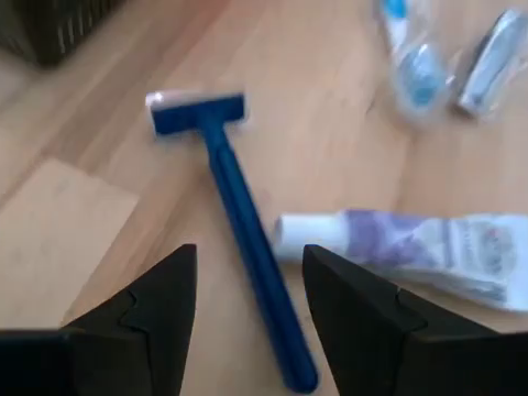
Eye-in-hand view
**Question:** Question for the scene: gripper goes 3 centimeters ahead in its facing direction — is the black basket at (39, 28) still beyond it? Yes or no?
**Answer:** yes

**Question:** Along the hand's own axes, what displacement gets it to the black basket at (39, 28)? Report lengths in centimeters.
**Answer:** 7.9 centimeters left, 7.1 centimeters up and 5.1 centimeters forward

